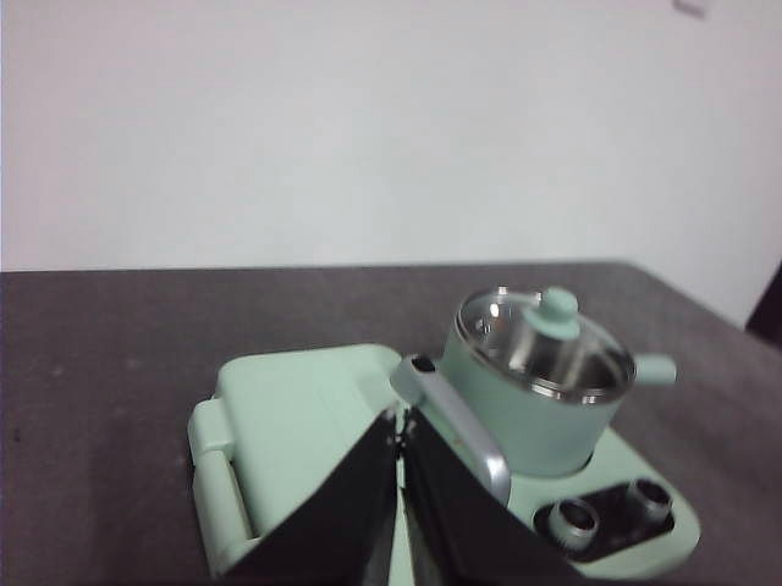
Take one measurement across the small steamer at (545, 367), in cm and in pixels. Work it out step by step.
True size ≈ 16.2 cm
Edge pixels: (474, 293), (604, 429)
Apparent size = √((604 - 474)² + (429 - 293)²) = 188 px
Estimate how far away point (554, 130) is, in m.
0.912
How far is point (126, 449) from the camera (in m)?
0.458
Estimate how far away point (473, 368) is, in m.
0.447
